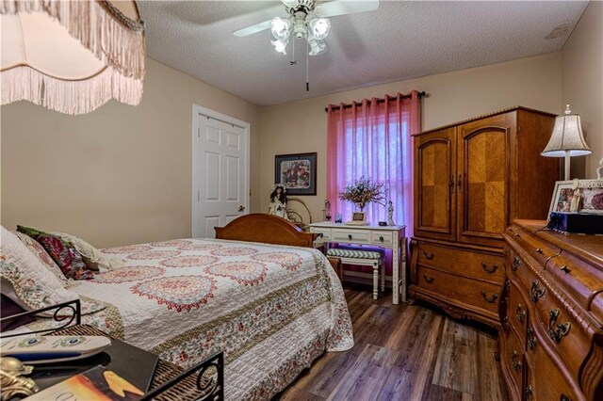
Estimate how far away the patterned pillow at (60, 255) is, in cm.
148.3
